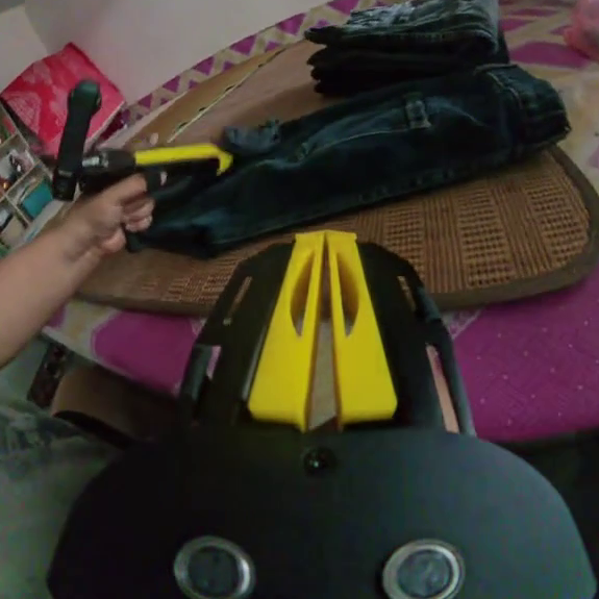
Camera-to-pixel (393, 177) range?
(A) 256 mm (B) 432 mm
A
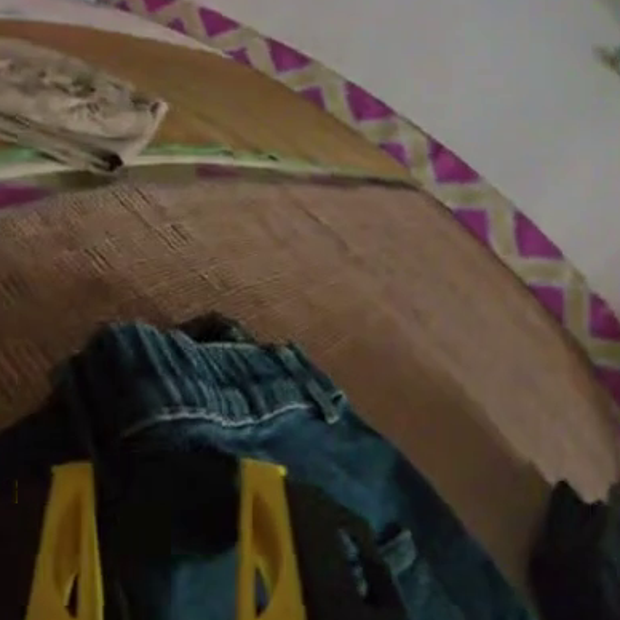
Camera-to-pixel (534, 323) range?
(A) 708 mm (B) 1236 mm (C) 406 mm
B
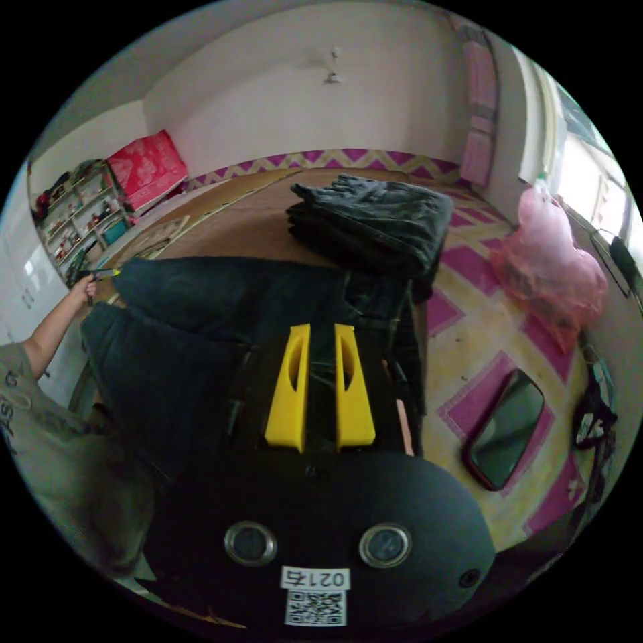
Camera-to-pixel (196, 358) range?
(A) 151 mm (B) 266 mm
B
